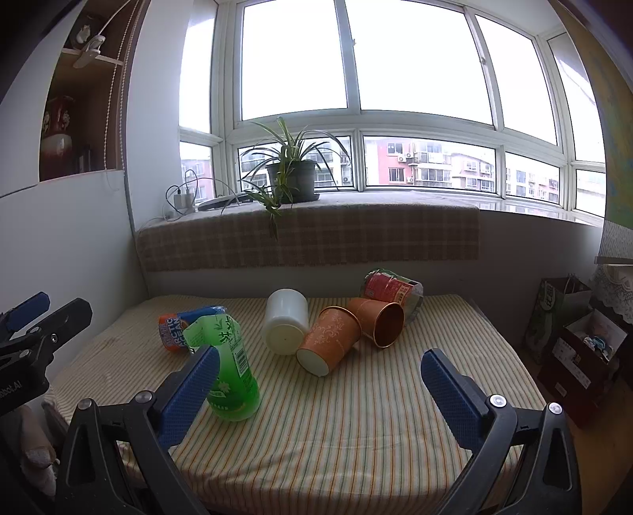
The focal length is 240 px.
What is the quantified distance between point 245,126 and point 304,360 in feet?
4.199

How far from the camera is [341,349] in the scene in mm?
317

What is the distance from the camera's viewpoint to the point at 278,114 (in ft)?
3.610

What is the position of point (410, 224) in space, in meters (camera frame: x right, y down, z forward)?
(0.205, -0.113, 0.512)

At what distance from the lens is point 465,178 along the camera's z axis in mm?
1161

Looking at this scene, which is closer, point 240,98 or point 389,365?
point 389,365

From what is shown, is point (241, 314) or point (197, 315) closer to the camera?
point (197, 315)

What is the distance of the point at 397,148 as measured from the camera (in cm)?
115.0

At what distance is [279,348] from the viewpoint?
35.0 cm

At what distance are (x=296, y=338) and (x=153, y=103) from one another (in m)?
0.903

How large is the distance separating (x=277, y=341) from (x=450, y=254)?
0.442m

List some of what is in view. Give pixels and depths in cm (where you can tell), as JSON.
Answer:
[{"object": "white cup", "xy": [285, 325], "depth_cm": 33.7}, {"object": "patterned orange cup", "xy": [329, 345], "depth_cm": 30.7}, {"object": "copper cup", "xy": [379, 321]}, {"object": "potted plant", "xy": [290, 180]}]

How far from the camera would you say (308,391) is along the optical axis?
0.960ft

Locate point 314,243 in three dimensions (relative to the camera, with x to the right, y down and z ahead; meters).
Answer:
(-0.008, -0.071, 0.547)

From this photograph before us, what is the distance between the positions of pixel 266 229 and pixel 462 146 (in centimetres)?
127.2

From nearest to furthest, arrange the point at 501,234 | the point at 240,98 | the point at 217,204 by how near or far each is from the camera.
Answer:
the point at 501,234
the point at 217,204
the point at 240,98

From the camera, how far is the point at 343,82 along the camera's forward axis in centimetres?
100.9

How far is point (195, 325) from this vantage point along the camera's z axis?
239 millimetres
